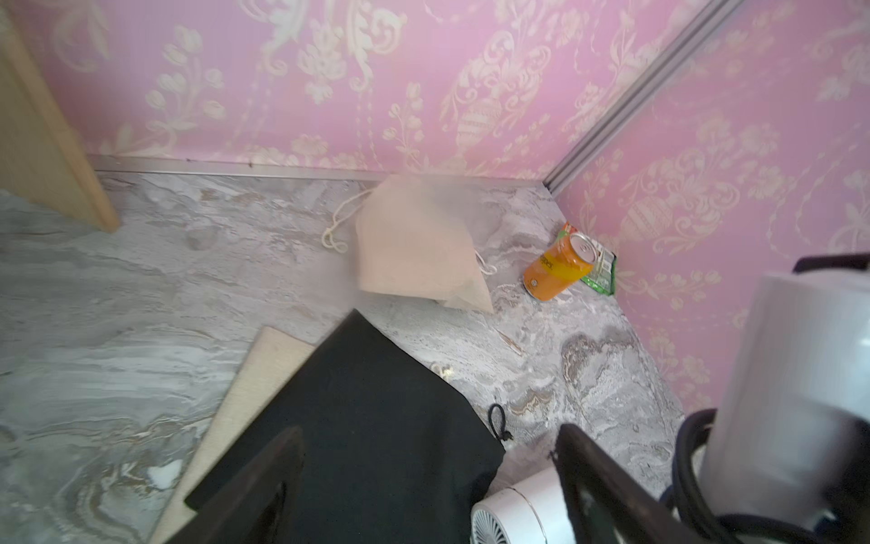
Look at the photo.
Input: Question for the scene: gripper goes 50cm ahead in its facing direction — is the orange can still beyond it?
Output: no
Input: Is the gripper currently to the right of the drawcord located at 503,435, so that it must move left?
Output: no
Input: Which side would I find the beige pouch located at 418,259 on relative to my fingers, left or right?
Output: I'd say left.
Input: Where is the orange can left-right relative to the gripper fingers, and how far? Round it.
Output: 20cm to the right to line up with the orange can.
